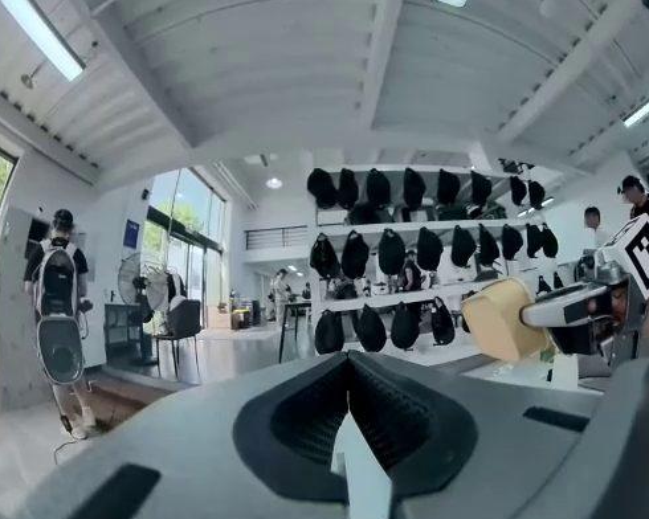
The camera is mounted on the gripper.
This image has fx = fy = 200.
### Is pixel [318, 99] farther from the camera than pixel [379, 221], or is it the other way around? Answer in JSON.
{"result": "pixel [318, 99]"}

### From where this photo was taken, how far away is pixel [179, 277]? I need it in feet. Answer in JSON.
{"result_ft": 11.6}

### In this image, which is closer: pixel [362, 201] or pixel [466, 246]? Answer in JSON.
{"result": "pixel [466, 246]"}

### Which is nearest the camera out of pixel [444, 89] and pixel [179, 248]? Answer in JSON.
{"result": "pixel [444, 89]"}

